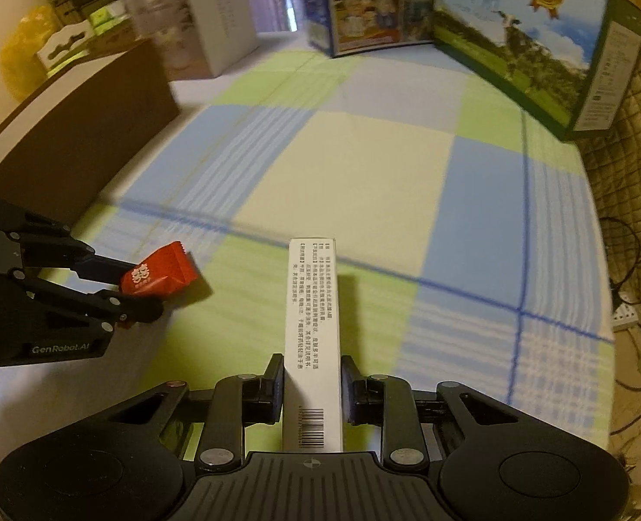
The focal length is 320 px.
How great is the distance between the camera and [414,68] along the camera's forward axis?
36.5cm

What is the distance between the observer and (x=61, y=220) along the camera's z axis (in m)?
0.256

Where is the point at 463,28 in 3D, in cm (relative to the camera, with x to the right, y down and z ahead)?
(19.6, -32.1, 32.7)

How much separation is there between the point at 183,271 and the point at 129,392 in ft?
0.298

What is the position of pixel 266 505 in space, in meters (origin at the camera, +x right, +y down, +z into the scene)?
(-0.009, 0.040, 0.042)

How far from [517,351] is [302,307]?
138 millimetres

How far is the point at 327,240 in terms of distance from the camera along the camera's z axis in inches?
6.14

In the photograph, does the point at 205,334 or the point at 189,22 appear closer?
the point at 205,334

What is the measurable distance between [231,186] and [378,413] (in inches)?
8.93

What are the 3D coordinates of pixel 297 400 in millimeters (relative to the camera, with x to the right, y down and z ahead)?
(-9, 53, 115)

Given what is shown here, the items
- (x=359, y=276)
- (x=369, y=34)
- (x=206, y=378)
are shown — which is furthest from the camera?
(x=369, y=34)

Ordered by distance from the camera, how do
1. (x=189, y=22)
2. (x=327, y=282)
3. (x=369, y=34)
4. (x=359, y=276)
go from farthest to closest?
(x=369, y=34), (x=189, y=22), (x=359, y=276), (x=327, y=282)

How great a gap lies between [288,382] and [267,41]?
1.849ft

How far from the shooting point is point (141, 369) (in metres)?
0.184

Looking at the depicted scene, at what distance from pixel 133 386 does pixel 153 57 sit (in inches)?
13.27

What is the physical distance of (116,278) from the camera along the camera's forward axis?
0.644ft

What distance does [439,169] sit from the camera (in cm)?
25.4

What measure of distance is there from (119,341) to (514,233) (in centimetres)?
30.4

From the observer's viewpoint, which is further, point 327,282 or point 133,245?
point 133,245

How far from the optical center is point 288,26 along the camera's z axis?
0.483m

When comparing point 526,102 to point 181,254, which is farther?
point 526,102

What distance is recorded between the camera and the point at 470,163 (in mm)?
257

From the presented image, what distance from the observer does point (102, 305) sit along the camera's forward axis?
0.127 meters
